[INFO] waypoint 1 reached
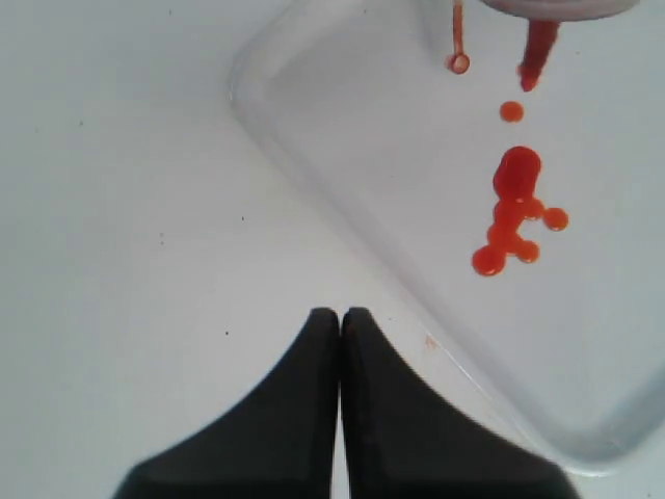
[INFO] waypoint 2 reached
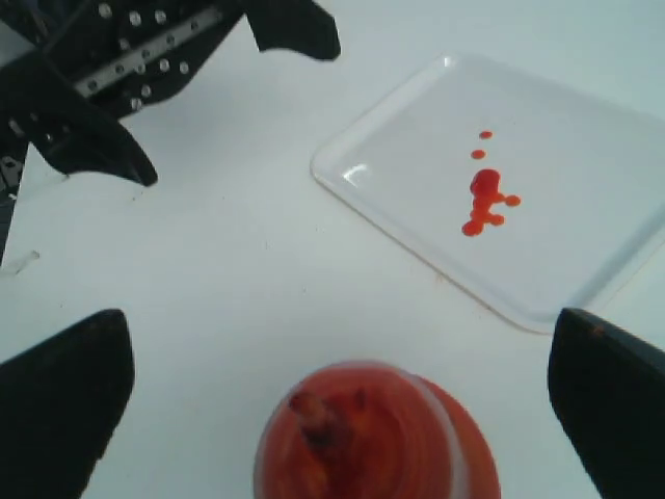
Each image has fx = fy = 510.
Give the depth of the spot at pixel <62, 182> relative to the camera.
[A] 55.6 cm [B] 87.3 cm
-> A
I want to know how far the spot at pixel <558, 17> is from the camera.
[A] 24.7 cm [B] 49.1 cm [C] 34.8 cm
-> B
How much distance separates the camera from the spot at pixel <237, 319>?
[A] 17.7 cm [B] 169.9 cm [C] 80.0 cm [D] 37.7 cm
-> D
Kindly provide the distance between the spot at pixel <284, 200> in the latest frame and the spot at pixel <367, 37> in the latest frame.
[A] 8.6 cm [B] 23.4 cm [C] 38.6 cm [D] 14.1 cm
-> B
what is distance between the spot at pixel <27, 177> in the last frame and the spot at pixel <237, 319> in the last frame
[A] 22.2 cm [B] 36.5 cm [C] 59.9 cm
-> B
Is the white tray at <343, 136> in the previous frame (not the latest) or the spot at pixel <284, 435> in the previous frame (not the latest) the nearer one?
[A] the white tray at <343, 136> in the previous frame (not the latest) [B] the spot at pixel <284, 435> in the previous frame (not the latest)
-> B
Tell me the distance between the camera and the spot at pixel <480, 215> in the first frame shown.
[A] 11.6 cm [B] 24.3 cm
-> B
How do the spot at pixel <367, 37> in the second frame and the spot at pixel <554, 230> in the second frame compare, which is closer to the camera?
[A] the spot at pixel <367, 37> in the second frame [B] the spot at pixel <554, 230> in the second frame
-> B
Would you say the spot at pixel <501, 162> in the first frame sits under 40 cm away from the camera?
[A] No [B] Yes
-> B
